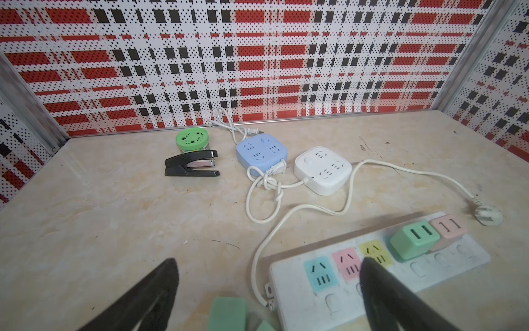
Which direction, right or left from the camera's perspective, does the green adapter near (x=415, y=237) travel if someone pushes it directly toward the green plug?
Left

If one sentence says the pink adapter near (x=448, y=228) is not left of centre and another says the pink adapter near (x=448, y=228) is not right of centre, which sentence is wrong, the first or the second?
The second

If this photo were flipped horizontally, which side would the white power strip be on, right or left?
Left

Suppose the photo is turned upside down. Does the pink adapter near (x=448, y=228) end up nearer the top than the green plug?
No

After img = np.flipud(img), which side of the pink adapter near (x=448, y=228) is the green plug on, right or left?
Left

